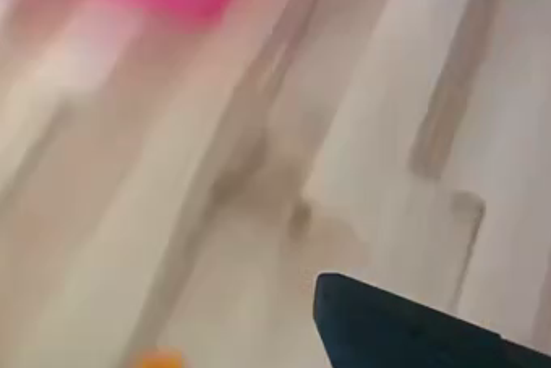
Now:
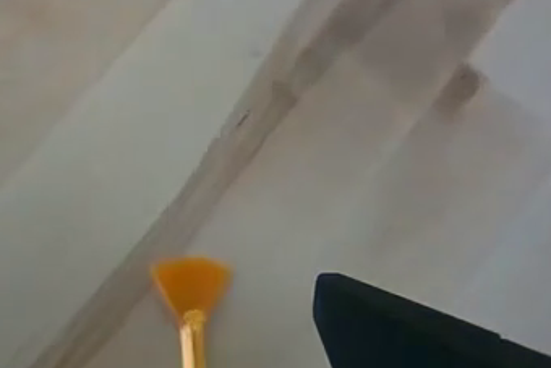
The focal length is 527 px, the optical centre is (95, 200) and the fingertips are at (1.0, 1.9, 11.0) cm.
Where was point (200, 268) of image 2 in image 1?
[165, 358]
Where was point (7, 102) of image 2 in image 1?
[24, 282]
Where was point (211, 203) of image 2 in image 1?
[163, 318]
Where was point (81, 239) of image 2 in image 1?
[83, 360]
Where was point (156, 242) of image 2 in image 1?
[132, 351]
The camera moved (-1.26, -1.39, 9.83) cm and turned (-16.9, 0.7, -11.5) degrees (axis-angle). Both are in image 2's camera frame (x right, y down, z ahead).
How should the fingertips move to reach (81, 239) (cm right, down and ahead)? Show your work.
In image 1: (83, 360)
Lens distortion: small
Without the rotation = (83, 360) rotated by (16.9, -0.7, 11.5) degrees = (62, 195)
Parallax in y = 195 - 239 = -44 px
Pixels from centre = 195 - 200 = -5 px
Depth = (focal length * move down - pixels from centre * move ahead) / parallax = (527 * (-1.39) - (-5) * 9.83) / (-44) = (-732.53 - (-49.15)) / (-44) = -683.38 / (-44) = 15.5 cm
Right of the camera = (x - centre x) * depth / focal length = (81 - 95) * 15.5 / 527 = -0.4 cm
Down from the camera = (y - centre y) * depth / focal length = (239 - 200) * 15.5 / 527 = 1.1 cm
Offset = (right, down, depth) - fingertips = (-0.4, 1.1, 15.5) - (1.0, 1.9, 11.0) = (-1.4, -0.8, 4.5) cm
Between the fingers? no
